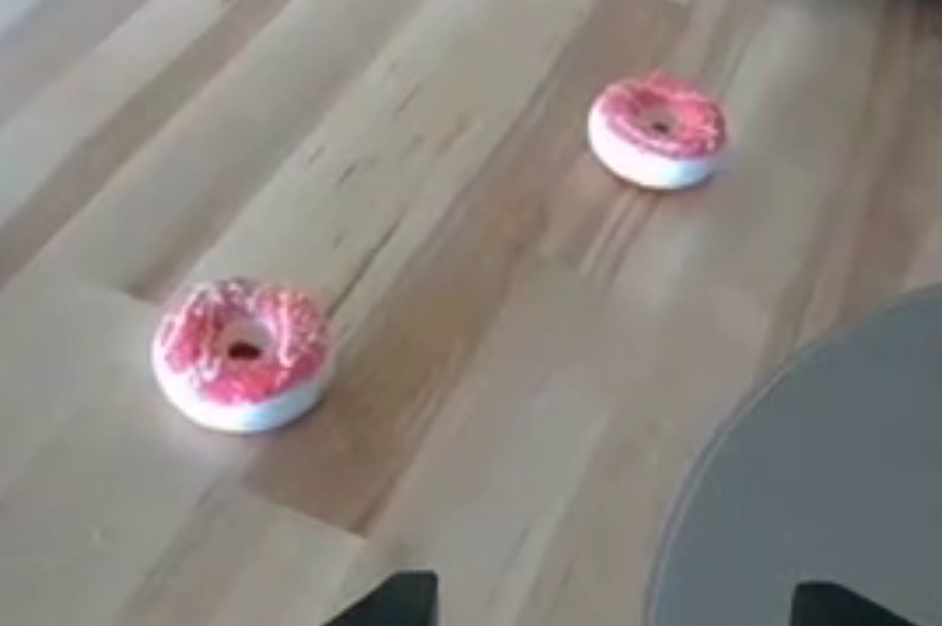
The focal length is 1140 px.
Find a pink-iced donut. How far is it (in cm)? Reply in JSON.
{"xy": [236, 354], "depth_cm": 33.1}
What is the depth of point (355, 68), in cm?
43.7
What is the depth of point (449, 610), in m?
0.300
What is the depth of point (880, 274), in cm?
40.4
